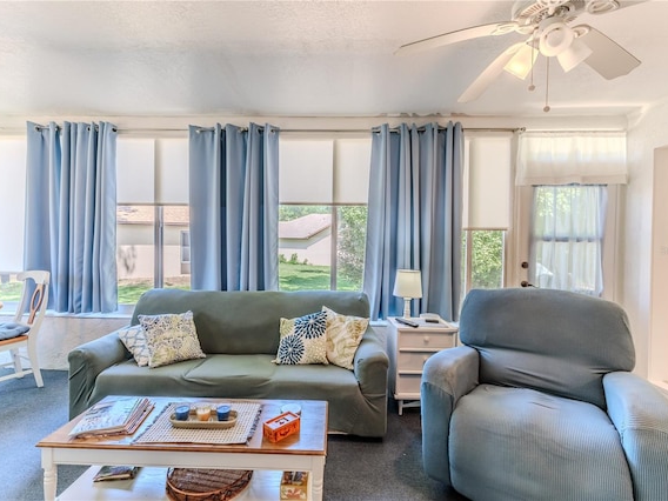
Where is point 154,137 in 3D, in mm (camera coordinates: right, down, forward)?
(-1738, -1096, 3283)

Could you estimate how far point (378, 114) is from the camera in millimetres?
3209

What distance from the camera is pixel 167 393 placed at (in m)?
2.21

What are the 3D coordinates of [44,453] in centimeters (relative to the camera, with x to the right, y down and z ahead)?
(-126, 88, 146)

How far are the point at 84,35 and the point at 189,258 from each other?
1.89 meters

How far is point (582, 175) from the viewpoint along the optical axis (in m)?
3.21

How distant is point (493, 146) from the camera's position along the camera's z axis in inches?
131

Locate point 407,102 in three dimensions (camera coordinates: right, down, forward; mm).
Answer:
(619, -1252, 2937)

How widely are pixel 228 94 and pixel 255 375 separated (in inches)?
86.1

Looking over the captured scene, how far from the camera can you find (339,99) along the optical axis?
2.86 m

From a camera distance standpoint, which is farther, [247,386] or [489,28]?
[247,386]

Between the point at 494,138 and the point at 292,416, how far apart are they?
302 centimetres

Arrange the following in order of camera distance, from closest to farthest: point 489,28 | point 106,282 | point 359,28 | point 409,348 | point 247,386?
point 489,28
point 359,28
point 247,386
point 409,348
point 106,282

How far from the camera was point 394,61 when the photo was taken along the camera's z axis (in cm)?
223

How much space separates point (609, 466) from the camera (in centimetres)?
140

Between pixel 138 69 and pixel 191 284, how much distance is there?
1797 mm

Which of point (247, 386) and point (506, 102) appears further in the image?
point (506, 102)

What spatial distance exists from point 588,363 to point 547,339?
0.22 m

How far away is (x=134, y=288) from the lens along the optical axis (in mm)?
3419

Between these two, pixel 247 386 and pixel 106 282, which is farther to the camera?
pixel 106 282

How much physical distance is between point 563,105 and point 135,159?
395cm

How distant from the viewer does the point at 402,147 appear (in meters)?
3.12

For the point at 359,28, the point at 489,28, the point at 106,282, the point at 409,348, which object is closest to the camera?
the point at 489,28
